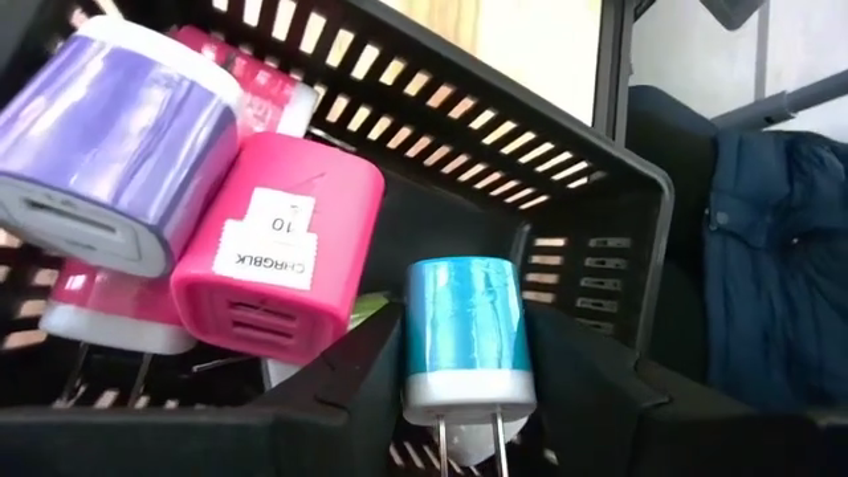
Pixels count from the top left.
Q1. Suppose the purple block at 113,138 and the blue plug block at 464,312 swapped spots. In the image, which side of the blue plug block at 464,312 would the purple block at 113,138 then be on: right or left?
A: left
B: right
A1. B

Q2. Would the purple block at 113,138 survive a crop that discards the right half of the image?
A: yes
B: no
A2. A

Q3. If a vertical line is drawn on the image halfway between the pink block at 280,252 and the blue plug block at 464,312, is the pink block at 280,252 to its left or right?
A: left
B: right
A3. A

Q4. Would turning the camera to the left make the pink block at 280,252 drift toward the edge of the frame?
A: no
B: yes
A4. A

